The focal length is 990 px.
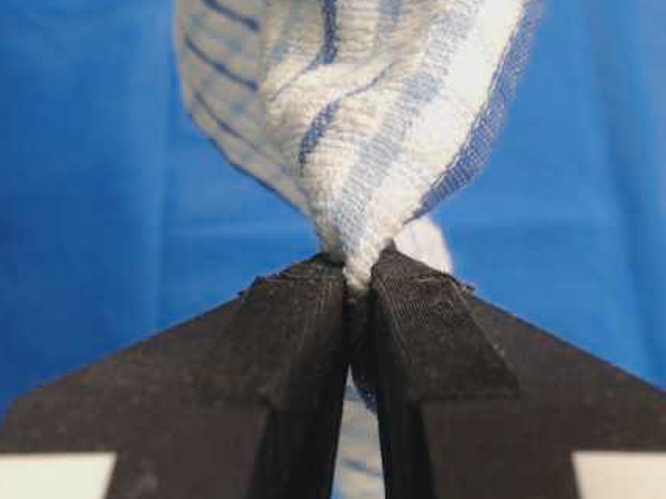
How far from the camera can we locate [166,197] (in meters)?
0.644

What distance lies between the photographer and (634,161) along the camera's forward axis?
2.032ft

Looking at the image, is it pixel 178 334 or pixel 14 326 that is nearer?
pixel 178 334

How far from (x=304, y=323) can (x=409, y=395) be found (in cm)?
2.0

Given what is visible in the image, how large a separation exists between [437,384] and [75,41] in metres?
0.663

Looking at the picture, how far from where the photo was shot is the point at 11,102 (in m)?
0.694

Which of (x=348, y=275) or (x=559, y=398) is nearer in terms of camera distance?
(x=559, y=398)

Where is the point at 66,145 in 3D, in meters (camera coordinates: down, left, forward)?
(-0.070, 0.180, 0.672)

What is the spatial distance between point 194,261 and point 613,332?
0.844 feet

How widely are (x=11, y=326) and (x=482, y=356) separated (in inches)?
22.03

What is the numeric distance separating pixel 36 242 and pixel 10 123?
9.9cm

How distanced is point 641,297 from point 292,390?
515mm

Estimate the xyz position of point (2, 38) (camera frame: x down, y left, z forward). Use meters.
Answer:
(-0.154, 0.240, 0.721)

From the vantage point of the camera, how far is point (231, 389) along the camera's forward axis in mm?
97

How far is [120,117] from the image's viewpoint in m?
0.676

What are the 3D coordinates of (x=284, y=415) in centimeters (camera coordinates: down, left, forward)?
(1.6, 0.5, 9.6)

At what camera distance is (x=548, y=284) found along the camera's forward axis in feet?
1.942

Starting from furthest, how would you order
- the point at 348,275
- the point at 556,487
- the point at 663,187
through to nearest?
the point at 663,187 > the point at 348,275 > the point at 556,487

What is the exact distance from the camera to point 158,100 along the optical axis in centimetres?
67.8

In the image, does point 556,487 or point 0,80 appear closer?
point 556,487

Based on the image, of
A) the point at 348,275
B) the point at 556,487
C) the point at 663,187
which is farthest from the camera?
the point at 663,187

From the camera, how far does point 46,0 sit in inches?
28.84

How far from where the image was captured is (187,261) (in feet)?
2.041
